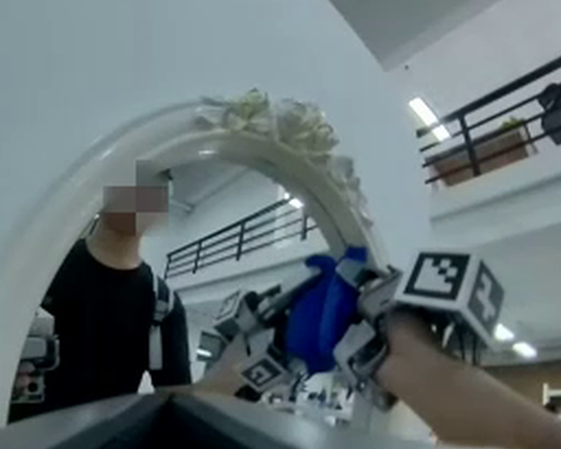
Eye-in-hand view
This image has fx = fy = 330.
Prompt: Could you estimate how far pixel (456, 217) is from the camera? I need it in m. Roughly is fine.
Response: Approximately 2.70 m.

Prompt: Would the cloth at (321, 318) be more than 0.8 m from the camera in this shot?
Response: no

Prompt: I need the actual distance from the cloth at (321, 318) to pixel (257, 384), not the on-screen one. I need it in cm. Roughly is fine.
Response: Looks like 14 cm.

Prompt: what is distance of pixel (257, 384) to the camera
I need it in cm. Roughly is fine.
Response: Approximately 45 cm.

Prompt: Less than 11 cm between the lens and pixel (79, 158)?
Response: no

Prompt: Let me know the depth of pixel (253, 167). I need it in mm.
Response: 440 mm or so.

